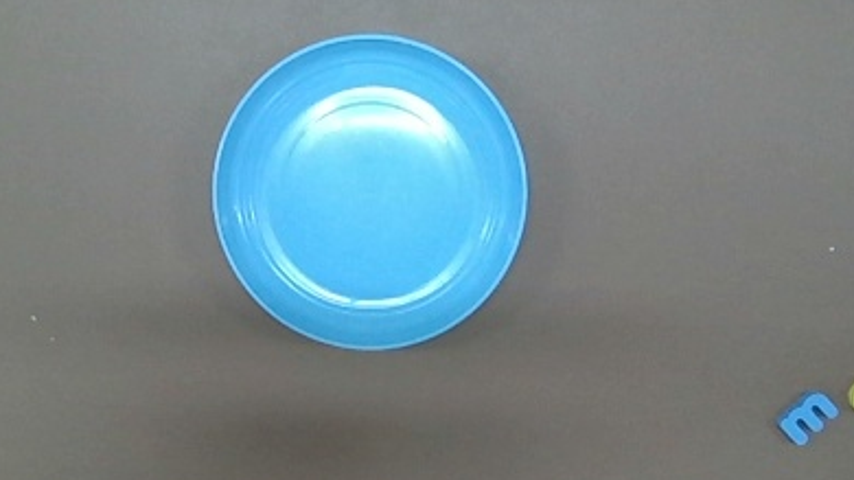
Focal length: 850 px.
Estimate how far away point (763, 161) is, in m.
0.556
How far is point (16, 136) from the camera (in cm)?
54.8
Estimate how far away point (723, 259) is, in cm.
56.5
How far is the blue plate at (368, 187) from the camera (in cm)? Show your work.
Real size ≈ 19.7 cm
Edges: (370, 36), (370, 349)
Apparent size = 349 - 36 = 313 px
Depth = focal length * real size / apparent size = 850 * 19.7 / 313 = 53.5 cm
